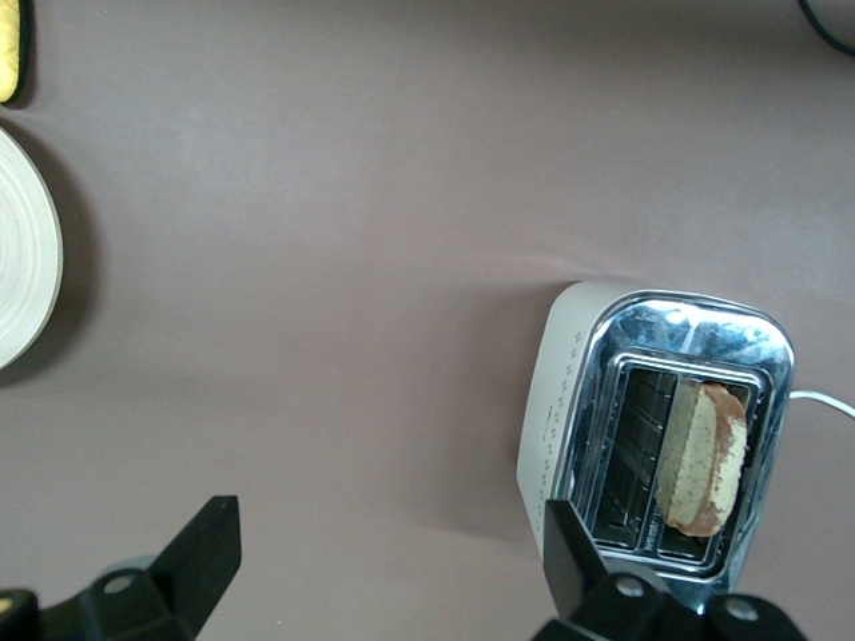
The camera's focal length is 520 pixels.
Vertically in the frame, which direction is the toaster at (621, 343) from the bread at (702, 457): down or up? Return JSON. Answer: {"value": "up"}
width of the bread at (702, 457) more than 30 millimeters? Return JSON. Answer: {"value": true}
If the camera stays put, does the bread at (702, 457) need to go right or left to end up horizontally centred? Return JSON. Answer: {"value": "left"}
